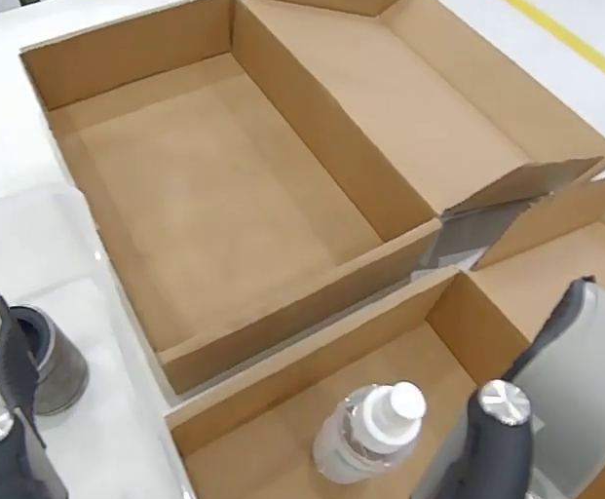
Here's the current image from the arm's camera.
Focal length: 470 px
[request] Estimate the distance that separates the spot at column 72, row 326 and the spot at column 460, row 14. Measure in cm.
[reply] Roughly 167 cm in a straight line.
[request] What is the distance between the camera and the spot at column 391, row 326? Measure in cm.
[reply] 32 cm or so.
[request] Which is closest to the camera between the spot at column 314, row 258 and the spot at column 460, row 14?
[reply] Pretty sure it's the spot at column 314, row 258.
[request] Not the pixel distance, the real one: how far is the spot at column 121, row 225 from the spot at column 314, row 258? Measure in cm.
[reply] About 16 cm apart.
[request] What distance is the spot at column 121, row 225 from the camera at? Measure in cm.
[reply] I'd estimate 37 cm.
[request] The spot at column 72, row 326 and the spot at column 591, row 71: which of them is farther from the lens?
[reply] The more distant is the spot at column 591, row 71.
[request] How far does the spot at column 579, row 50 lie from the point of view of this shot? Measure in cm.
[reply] Estimated at 154 cm.
